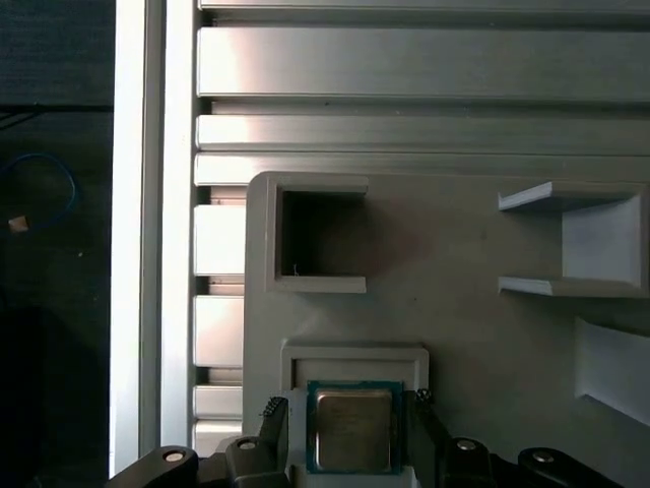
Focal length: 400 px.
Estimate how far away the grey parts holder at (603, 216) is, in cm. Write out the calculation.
Actual size ≈ 3.8 cm
Edges: (573, 182), (573, 296)
Size in pixels = 296 - 182 = 114 px
Depth = focal length * actual size / size in pixels = 400 * 3.8 / 114 = 13.3 cm
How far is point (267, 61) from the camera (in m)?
0.179
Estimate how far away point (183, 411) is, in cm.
17.8
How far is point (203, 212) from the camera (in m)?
0.178
